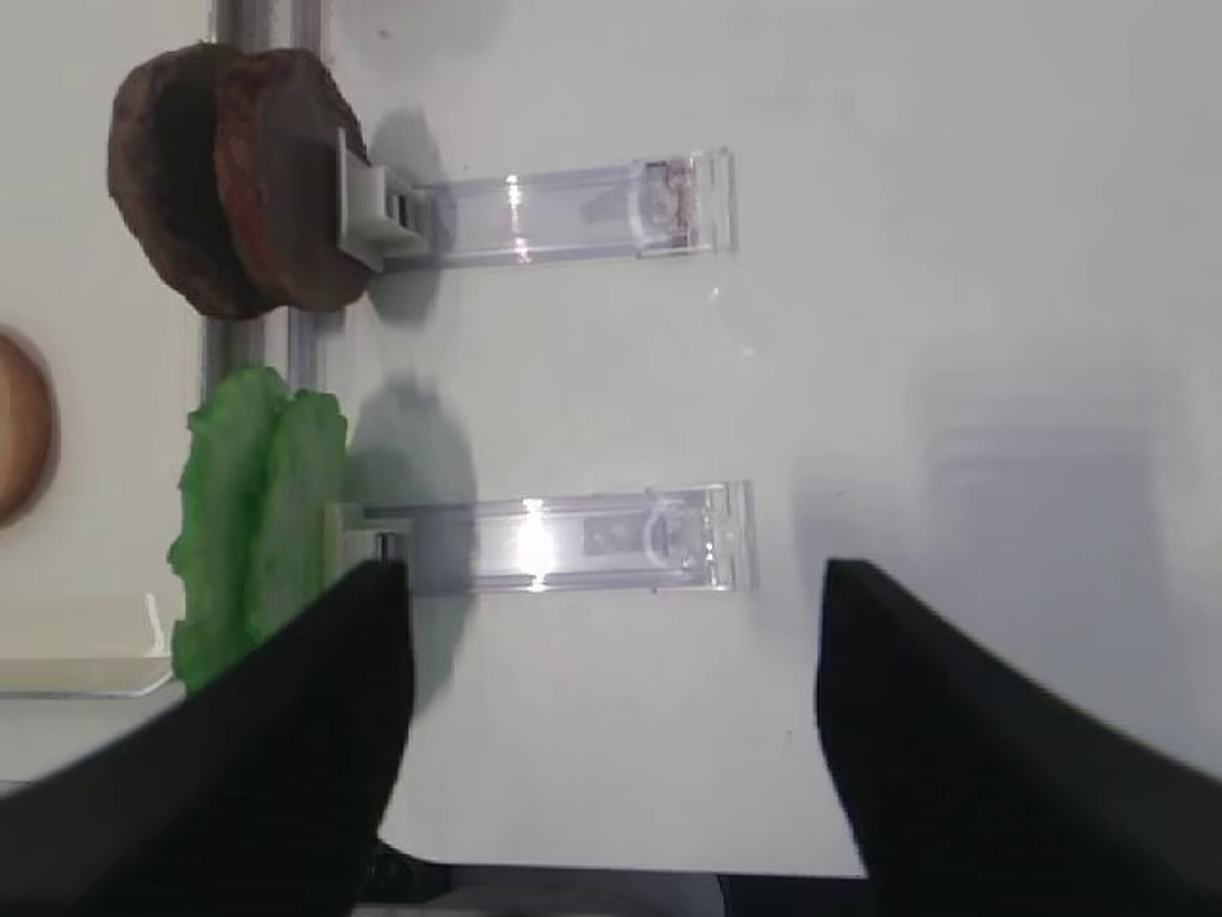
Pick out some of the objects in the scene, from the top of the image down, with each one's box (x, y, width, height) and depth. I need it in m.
1. white plastic tray: [0, 0, 210, 695], 0.377 m
2. brown toy meat patty: [107, 44, 168, 275], 0.291 m
3. brown toy meat patty: [216, 50, 154, 261], 0.294 m
4. clear plastic dispenser slide: [338, 130, 397, 143], 0.354 m
5. toy burger bun: [0, 334, 53, 191], 0.374 m
6. clear plastic dispenser slide: [328, 481, 426, 115], 0.340 m

